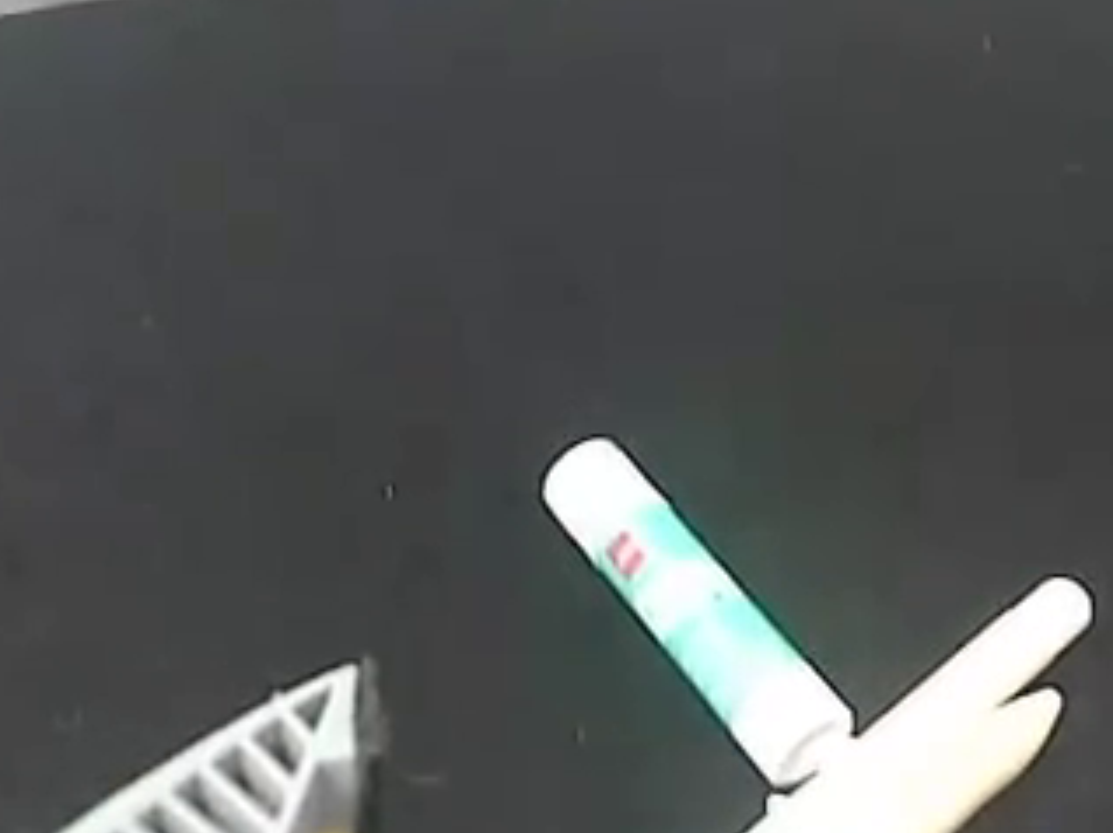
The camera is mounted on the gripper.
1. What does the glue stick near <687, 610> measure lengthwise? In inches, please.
3.1 in or so.
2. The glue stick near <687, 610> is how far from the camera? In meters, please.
0.321 m from the camera.
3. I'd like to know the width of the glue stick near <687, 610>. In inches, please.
That'd be about 0.8 in.
